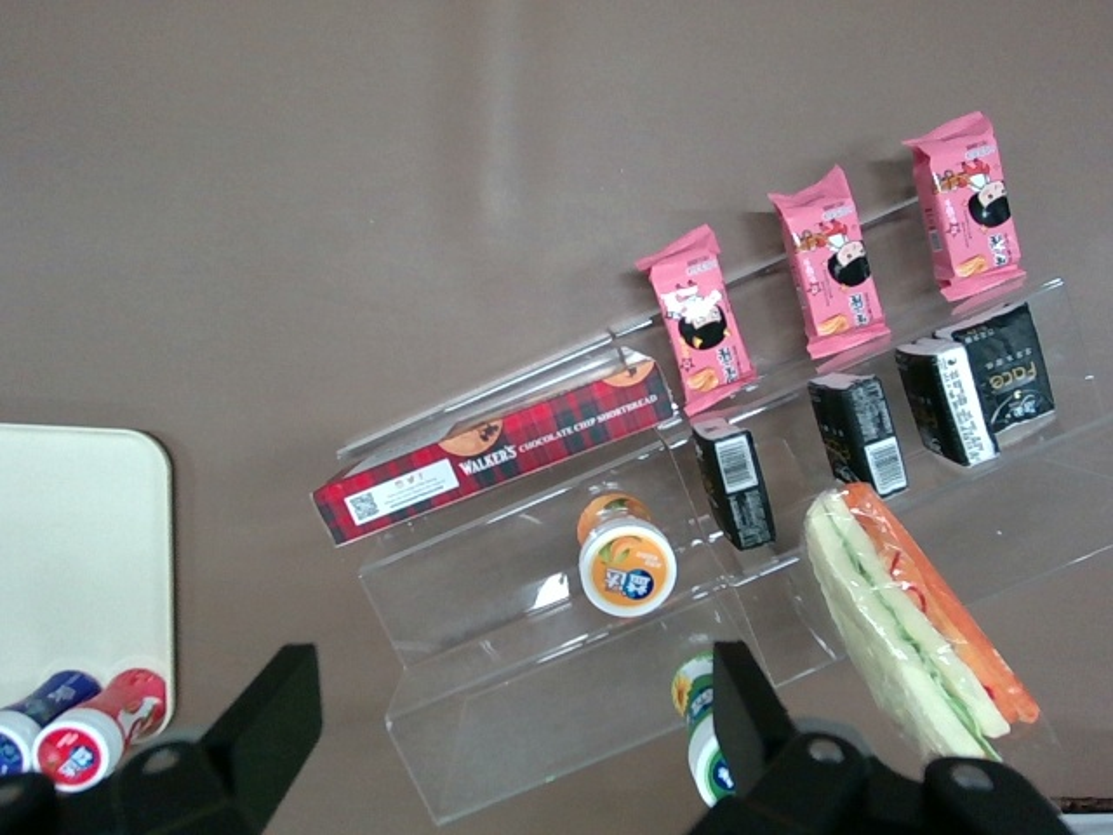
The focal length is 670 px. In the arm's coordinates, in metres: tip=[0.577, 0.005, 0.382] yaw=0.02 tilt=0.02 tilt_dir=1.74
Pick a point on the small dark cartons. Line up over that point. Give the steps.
Small dark cartons: at (863, 434)
Going straight down, the gripper lands at: (553, 454)
Gap right in the picture ≈ 0.187 m
Gap up in the picture ≈ 0.013 m
Picture right, in the arm's axes = (cos(yaw), sin(yaw)) = (cos(0.02), sin(0.02)) = (1.000, 0.020)
Picture up, in the arm's axes = (-sin(yaw), cos(yaw)) = (-0.020, 1.000)
Move = gap right × picture right + gap up × picture up = 0.187 × (1.000, 0.020) + 0.013 × (-0.020, 1.000) = (0.187, 0.017) m
Goal = tip + move = (0.577, 0.005) + (0.187, 0.017) = (0.764, 0.022) m
Distance to move = √(0.187² + 0.017²) = 0.188 m
Lined up to begin with (within 0.02 m)? 0.188 ≥ 0.02, so no
